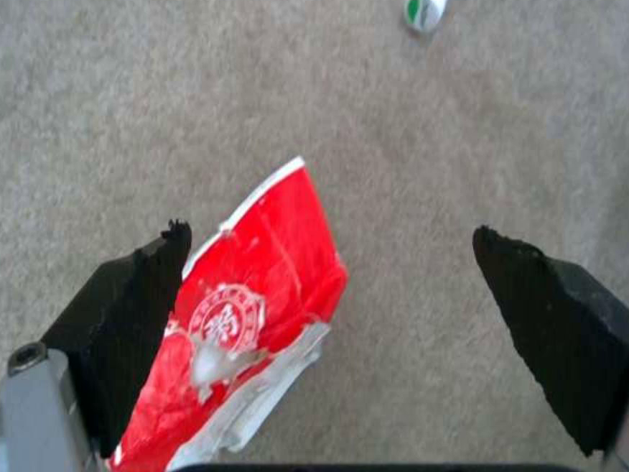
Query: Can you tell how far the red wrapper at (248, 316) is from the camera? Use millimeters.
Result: 187 millimeters
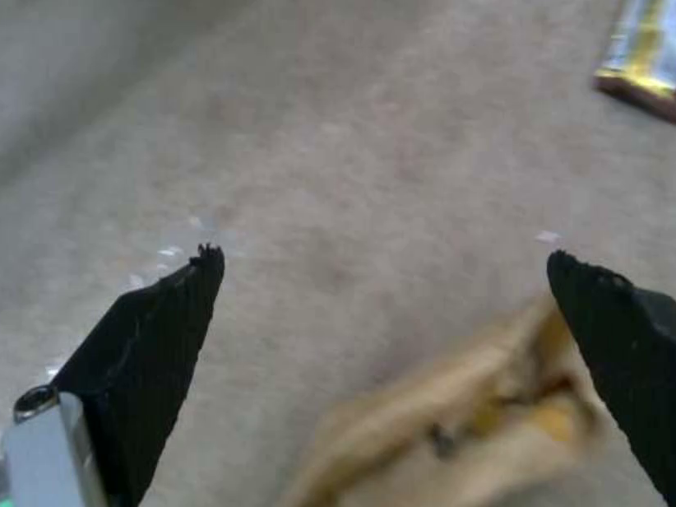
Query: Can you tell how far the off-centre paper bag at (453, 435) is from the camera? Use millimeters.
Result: 191 millimeters
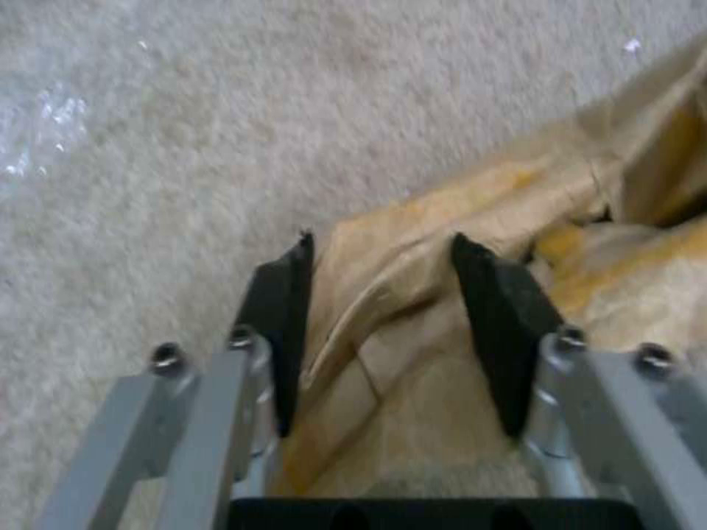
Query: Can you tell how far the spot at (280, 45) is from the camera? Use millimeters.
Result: 181 millimeters
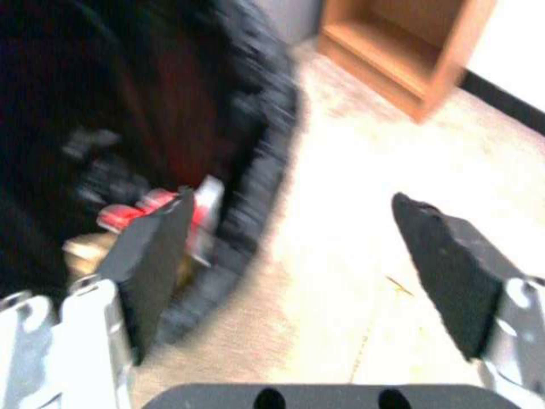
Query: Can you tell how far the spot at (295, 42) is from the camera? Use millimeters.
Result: 954 millimeters
